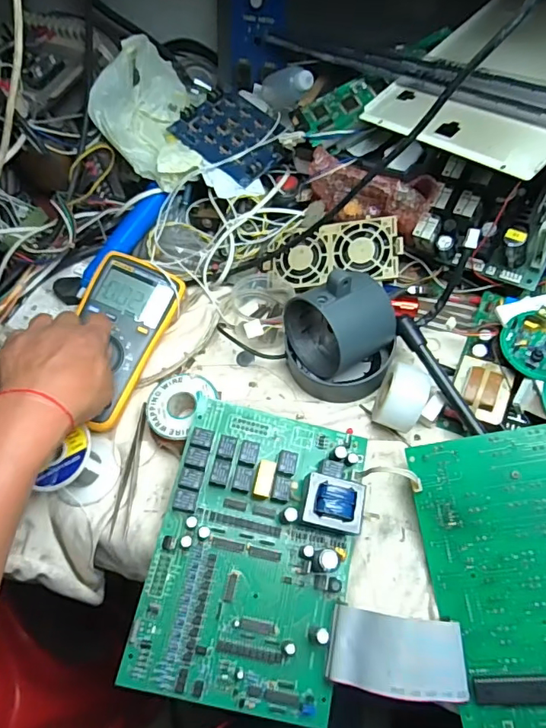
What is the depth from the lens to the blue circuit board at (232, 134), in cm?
59.6
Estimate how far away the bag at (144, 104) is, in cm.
60.9
